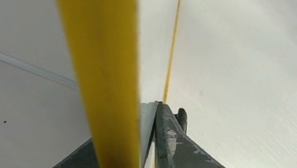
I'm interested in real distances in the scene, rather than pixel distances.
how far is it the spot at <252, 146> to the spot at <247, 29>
5 in.
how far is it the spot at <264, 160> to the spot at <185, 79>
4 in.
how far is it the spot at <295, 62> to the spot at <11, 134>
14 in.
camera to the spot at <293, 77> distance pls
16 in.
